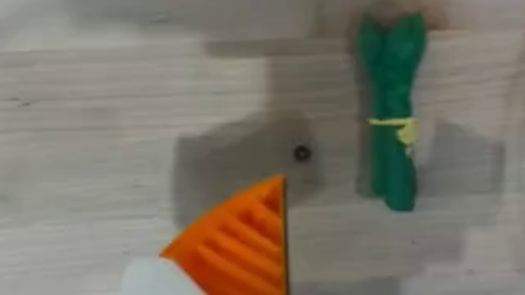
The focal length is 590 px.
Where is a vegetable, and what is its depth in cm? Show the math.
Position in the image: (388, 111)
Opposite edges: (391, 21), (391, 209)
Size in pixels = 209 - 21 = 188 px
Real size ~ 9.9 cm
Distance from the camera = focal length * real size / size in pixels = 590 * 9.9 / 188 = 31.1 cm
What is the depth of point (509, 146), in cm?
34.0
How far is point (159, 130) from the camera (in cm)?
32.2
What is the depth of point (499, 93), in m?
0.34
